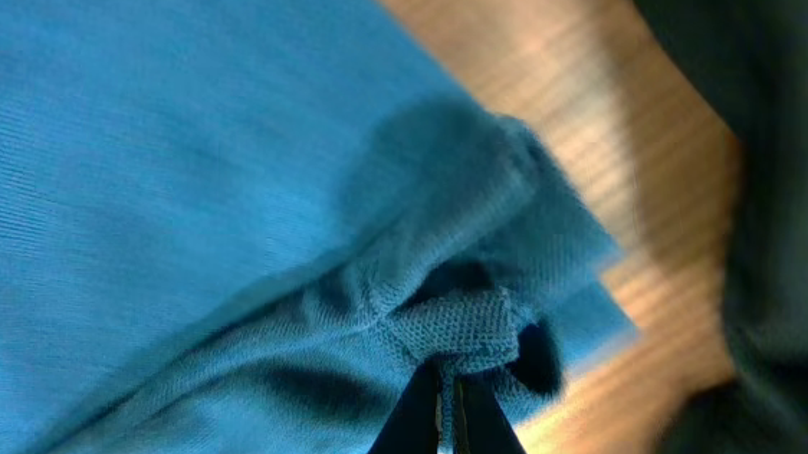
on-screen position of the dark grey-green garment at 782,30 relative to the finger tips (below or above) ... Above.
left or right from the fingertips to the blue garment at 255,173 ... Left.
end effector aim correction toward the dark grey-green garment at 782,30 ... Right 5.9 cm, up 6.7 cm.
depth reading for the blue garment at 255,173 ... 11.0 cm.
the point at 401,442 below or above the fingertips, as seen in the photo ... Below.
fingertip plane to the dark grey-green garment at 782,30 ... 1.5 cm.
